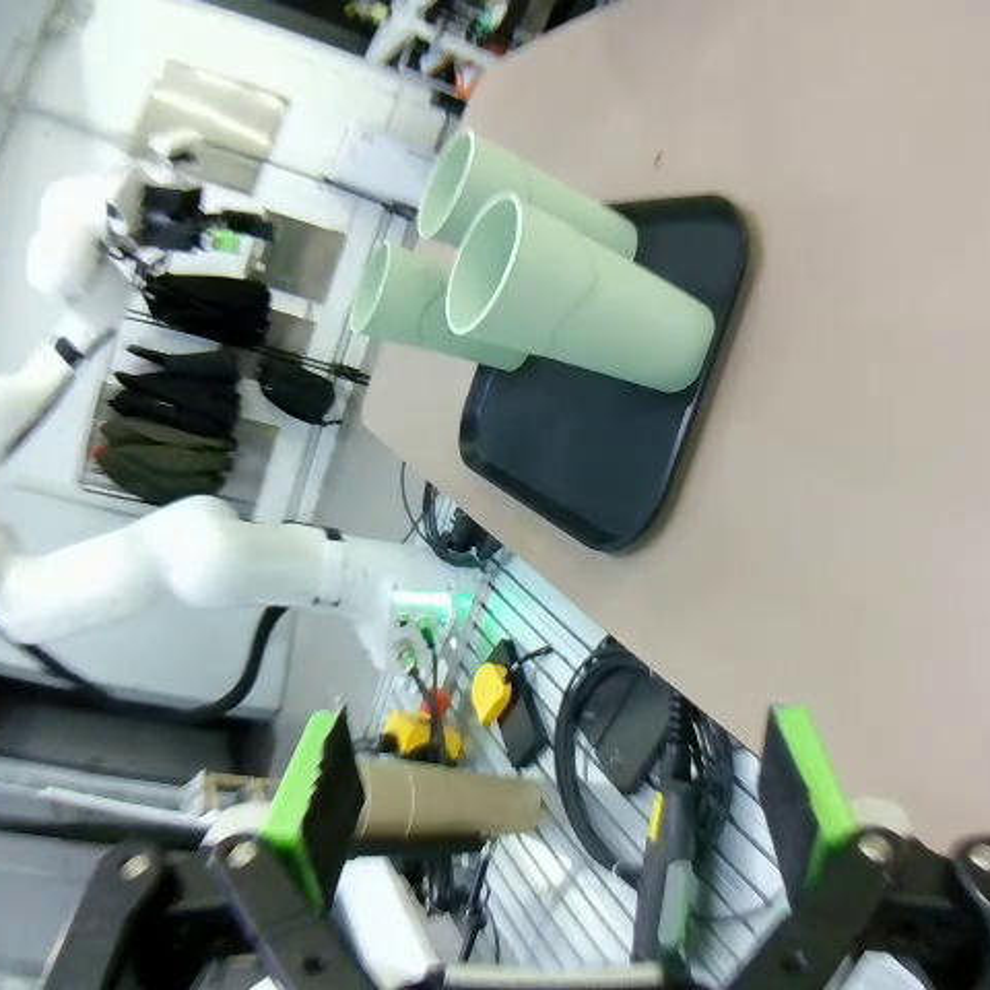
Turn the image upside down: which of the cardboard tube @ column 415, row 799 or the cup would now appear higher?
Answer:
The cardboard tube
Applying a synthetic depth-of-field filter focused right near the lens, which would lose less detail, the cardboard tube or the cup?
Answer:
The cup
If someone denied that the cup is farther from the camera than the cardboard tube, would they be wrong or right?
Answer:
Right
